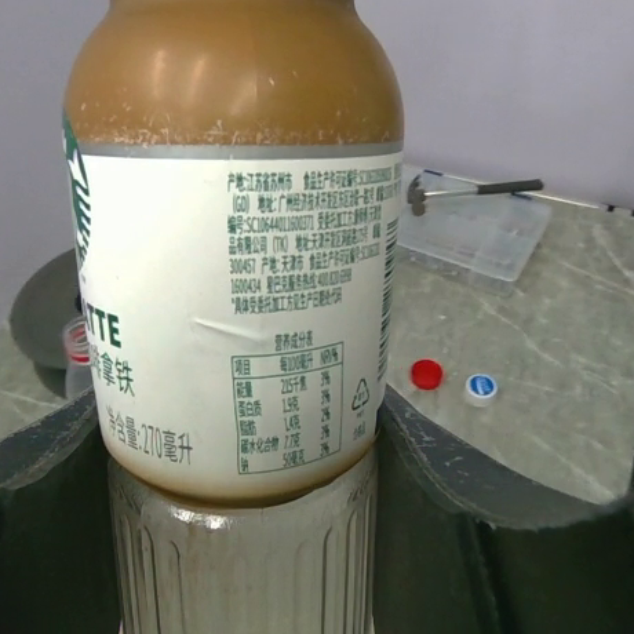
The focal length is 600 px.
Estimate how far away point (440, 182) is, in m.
0.778
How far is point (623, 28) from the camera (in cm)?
66.6
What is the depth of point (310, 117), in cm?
7.4
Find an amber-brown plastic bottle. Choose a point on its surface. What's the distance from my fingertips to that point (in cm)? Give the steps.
Where the fingertips would meet: at (255, 377), depth ≈ 14.9 cm
Amber-brown plastic bottle: at (234, 106), depth ≈ 7.1 cm
Ahead = object depth − fingertip depth = 7.1 − 14.9 = -7.8 cm
Right of the fingertips ≈ 0.1 cm
Down from the fingertips ≈ -4.1 cm
Distance = √(ahead² + right² + down²) = √((-7.8)² + 0.1² + (-4.1)²) = 8.8 cm
